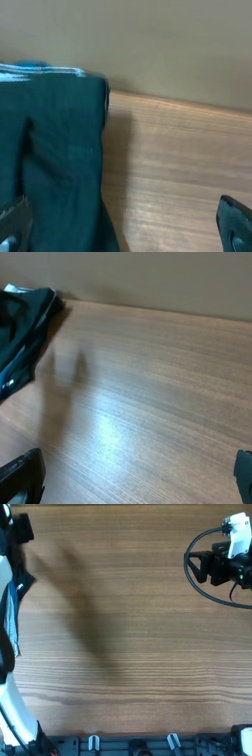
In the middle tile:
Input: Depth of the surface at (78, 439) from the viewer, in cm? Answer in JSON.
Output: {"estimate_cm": 42.2}
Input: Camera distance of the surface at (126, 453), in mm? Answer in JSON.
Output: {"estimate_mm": 372}
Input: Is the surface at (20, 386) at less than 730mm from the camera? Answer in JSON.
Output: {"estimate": true}
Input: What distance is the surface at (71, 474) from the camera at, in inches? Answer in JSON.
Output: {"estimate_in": 15.3}
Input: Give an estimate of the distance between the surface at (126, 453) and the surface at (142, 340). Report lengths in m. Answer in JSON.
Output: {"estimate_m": 0.246}
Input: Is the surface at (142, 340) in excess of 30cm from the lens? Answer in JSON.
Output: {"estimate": true}
